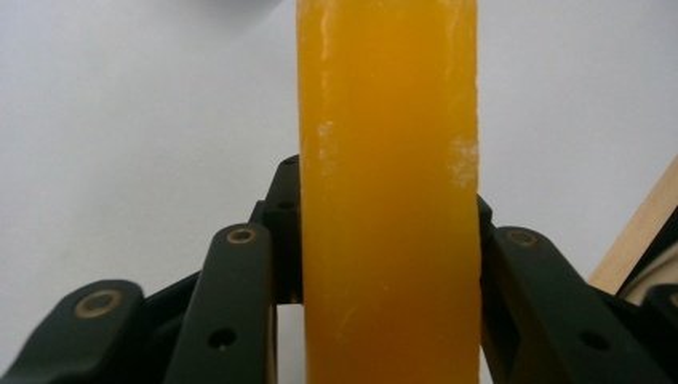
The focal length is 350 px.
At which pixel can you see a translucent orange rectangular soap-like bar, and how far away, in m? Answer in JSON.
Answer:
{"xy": [389, 192], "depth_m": 0.071}

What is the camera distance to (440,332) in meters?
0.073

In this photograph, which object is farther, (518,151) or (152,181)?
(518,151)

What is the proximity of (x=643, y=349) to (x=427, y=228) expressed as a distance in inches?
1.46

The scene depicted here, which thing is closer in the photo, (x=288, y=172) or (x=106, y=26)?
(x=288, y=172)

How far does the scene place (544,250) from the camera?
72 mm

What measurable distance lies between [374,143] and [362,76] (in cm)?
1.4

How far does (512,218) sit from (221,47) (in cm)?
19.3

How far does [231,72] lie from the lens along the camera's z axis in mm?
194

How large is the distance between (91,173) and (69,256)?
0.043 meters

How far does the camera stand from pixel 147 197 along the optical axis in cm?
18.0

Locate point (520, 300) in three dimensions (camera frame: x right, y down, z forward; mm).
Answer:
(33, 19, 62)

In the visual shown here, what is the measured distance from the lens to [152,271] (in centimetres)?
17.5

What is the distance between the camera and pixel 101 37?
0.189 m

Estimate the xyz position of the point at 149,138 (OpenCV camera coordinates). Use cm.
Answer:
(-10.1, -2.9, 18.4)

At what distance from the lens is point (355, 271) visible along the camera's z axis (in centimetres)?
7.2

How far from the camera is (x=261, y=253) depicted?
7.2cm

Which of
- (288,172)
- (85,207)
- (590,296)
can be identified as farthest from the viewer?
(85,207)
